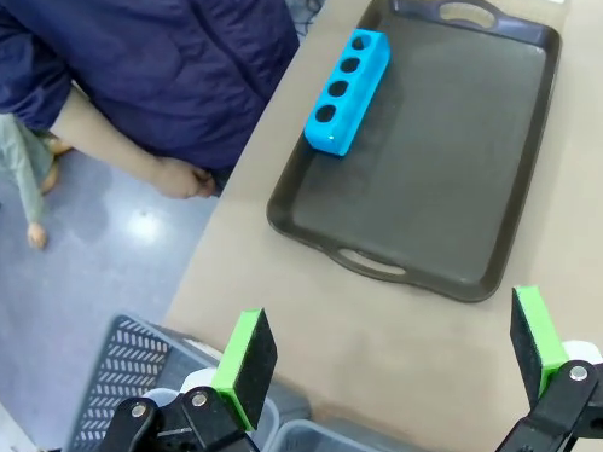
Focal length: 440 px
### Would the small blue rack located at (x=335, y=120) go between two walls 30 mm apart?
no

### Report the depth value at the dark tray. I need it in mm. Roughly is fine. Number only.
515

